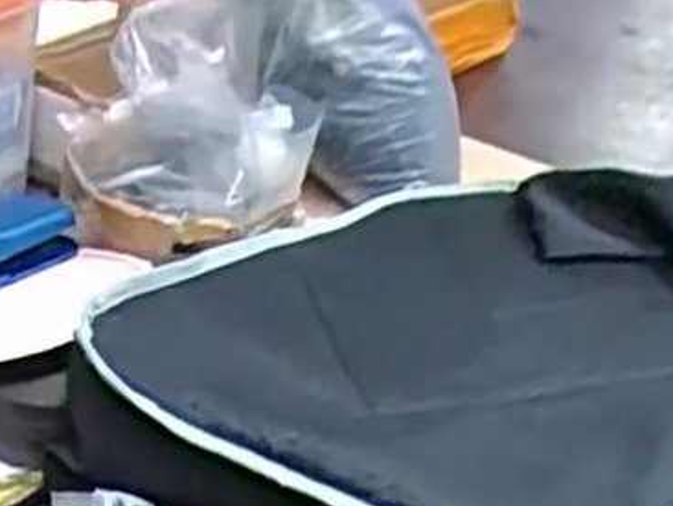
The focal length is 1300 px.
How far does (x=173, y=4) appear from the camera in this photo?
922mm

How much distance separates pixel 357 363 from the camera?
63.9 centimetres

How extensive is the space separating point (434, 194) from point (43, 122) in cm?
30.9

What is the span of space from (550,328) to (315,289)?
0.13 meters

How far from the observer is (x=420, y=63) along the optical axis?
0.97 metres

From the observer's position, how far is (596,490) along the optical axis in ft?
1.81

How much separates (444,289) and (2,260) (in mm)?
297

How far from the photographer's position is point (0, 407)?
0.71m

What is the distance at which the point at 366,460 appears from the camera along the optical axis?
1.841ft

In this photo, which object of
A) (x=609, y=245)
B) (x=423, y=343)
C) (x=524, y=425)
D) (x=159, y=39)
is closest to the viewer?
(x=524, y=425)

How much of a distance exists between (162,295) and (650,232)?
30.9 centimetres

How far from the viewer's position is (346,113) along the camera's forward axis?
962 millimetres

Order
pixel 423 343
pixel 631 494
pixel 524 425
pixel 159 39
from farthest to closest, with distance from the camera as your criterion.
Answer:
pixel 159 39 → pixel 423 343 → pixel 524 425 → pixel 631 494

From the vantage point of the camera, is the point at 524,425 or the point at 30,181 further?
the point at 30,181

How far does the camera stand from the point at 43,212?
854 mm

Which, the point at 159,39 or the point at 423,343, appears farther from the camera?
the point at 159,39

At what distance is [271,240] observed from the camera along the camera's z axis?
80.2 cm

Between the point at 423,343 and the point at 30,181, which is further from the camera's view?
the point at 30,181

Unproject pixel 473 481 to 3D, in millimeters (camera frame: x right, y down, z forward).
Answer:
(57, 96, 555)

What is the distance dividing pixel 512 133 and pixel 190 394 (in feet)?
2.07

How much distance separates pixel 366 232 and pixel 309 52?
164 mm

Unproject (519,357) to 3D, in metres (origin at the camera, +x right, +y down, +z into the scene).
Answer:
(0.091, 0.053, 0.666)

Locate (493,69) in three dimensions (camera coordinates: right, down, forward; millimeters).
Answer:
(154, -182, 1314)
